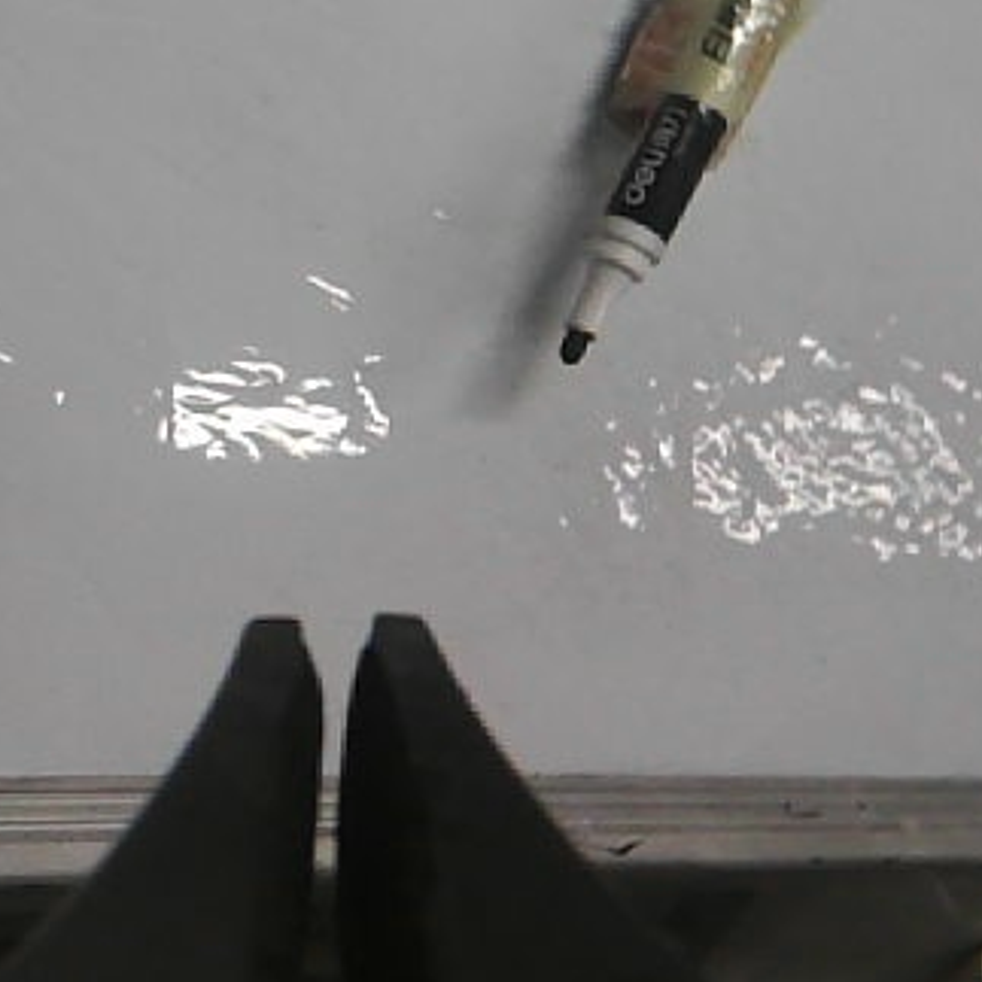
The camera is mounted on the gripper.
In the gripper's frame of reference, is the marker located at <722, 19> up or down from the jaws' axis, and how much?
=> Up 0.021m.
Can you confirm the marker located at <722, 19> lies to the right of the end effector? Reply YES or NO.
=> YES
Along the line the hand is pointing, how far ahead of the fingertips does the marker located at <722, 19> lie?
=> About 0.194m.
